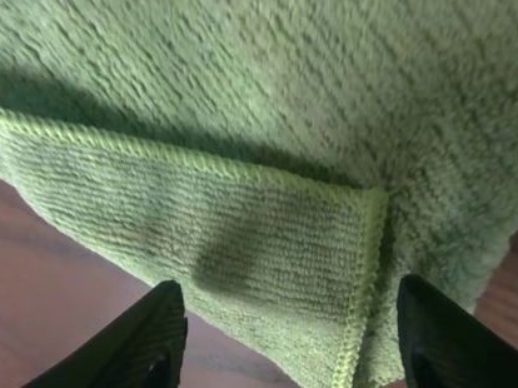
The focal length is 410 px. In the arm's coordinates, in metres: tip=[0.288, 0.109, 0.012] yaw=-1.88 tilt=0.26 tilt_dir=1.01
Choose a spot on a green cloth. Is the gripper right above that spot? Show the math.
Green cloth: at (213, 89)
Spot straight below the gripper: (291, 286)
Error right in the image ≈ -0.022 m
Error up in the image ≈ 0.046 m
Image right, in the arm's axes = (cos(yaw), sin(yaw)) = (cos(-1.88), sin(-1.88)) = (-0.304, -0.953)
Image up, in the arm's axes = (-sin(yaw), cos(yaw)) = (0.953, -0.304)
Move = error right * image right + error up * image up = -0.022 * (-0.304, -0.953) + 0.046 * (0.953, -0.304) = (0.051, 0.007) m
Target = tip + move = (0.288, 0.109) + (0.051, 0.007) = (0.339, 0.116) m
Distance to move = sqrt(0.051^2 + 0.007^2) = 0.051 m
Lined up (within 0.02 m)? 0.051 >= 0.02, so no
